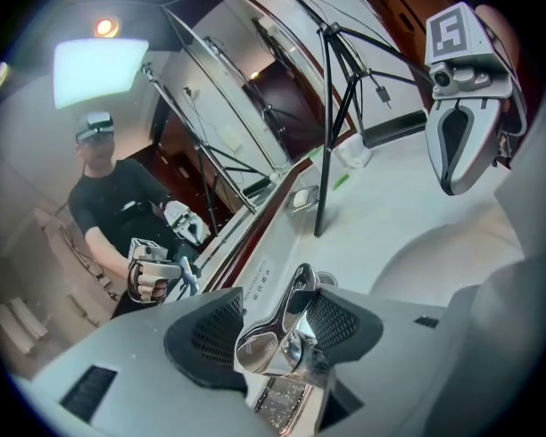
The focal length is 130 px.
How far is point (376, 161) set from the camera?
1.367ft

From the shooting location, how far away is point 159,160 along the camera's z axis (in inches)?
45.20

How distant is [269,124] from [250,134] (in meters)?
0.137

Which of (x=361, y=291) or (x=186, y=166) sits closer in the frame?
(x=361, y=291)

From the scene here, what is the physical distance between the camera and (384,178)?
32.1 centimetres

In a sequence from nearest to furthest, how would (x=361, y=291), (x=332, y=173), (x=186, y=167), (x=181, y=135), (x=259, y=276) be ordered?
(x=361, y=291)
(x=259, y=276)
(x=332, y=173)
(x=181, y=135)
(x=186, y=167)

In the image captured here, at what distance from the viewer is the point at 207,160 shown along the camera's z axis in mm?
493

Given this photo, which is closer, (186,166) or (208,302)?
(208,302)

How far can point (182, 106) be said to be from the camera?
24.92 inches

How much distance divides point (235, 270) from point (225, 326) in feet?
0.390

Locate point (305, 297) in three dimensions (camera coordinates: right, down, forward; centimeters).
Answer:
(2.6, 6.4, 9.8)

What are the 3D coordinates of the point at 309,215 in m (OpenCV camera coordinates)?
(0.113, -0.010, 0.410)

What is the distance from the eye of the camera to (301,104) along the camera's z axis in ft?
1.803

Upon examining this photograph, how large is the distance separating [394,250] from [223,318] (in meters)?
0.261

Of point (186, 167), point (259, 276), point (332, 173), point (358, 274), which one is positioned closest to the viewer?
point (358, 274)

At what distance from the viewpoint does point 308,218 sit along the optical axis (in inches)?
15.78

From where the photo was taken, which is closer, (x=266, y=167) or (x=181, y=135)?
(x=266, y=167)

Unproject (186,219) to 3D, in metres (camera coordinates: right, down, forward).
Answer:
(-0.323, 0.005, 0.453)

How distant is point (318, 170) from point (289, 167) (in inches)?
4.30

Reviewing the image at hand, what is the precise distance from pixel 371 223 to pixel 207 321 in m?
0.316

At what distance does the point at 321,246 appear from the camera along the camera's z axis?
0.940 feet

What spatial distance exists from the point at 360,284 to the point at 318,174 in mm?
369

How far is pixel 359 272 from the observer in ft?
0.632
